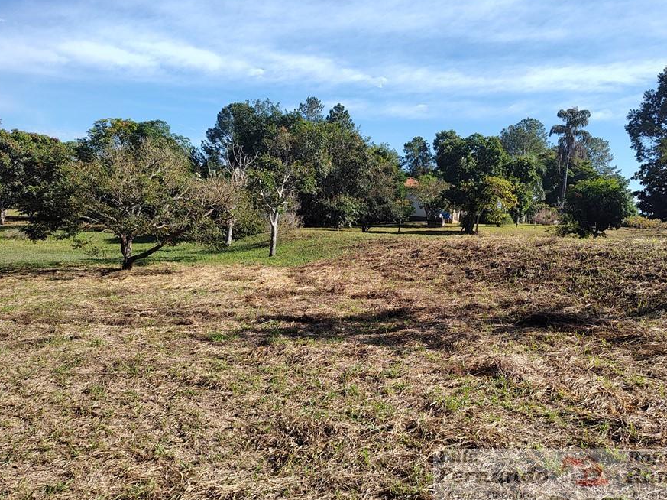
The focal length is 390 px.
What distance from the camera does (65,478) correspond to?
10.3ft

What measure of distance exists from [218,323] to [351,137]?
33.1 m

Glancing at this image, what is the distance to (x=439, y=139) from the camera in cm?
6312

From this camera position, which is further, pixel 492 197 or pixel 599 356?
pixel 492 197

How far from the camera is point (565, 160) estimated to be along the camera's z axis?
55.4 meters

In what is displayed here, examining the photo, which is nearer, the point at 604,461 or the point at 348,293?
the point at 604,461

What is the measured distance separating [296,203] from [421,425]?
88.9ft

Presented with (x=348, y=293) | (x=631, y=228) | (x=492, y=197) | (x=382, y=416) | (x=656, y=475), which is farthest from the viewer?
(x=631, y=228)

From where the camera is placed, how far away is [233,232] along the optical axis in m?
24.0

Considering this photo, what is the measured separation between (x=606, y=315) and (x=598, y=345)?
1.57 metres

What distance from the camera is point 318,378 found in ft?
16.1

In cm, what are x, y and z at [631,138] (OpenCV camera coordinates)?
(3510, -1311, 4490)

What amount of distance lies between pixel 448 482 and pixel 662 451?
171 centimetres

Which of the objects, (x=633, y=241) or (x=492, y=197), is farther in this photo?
(x=492, y=197)

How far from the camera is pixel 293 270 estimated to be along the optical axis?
47.9ft

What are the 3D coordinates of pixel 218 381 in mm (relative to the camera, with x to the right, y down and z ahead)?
(-1372, 1566, 4863)

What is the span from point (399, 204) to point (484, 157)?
1351cm

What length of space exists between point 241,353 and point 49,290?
27.7 feet

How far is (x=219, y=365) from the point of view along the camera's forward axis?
17.7ft

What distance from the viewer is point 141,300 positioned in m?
9.74

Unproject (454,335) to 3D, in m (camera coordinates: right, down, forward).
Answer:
(1.91, 1.34, 6.25)

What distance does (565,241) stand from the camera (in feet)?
38.5

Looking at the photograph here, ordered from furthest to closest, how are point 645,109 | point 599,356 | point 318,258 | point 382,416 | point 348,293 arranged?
point 645,109 > point 318,258 > point 348,293 > point 599,356 > point 382,416
